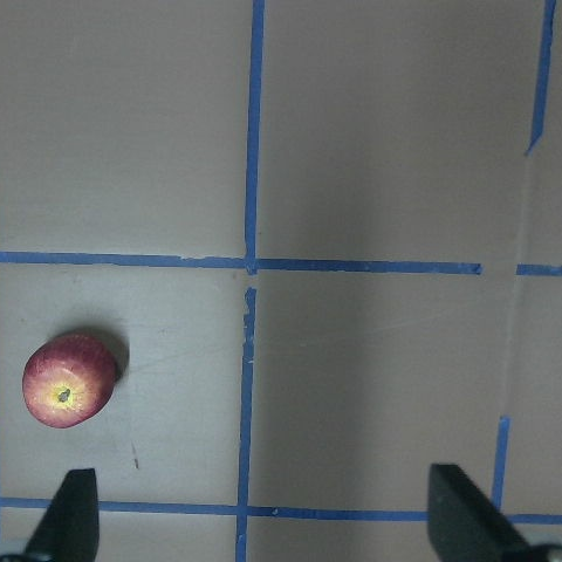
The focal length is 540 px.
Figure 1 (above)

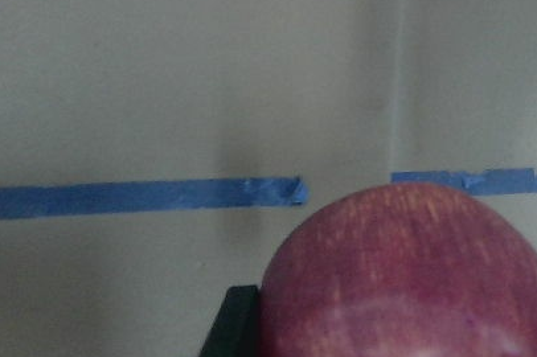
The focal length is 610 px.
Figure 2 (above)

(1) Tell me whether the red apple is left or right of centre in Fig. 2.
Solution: right
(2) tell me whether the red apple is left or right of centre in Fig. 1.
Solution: left
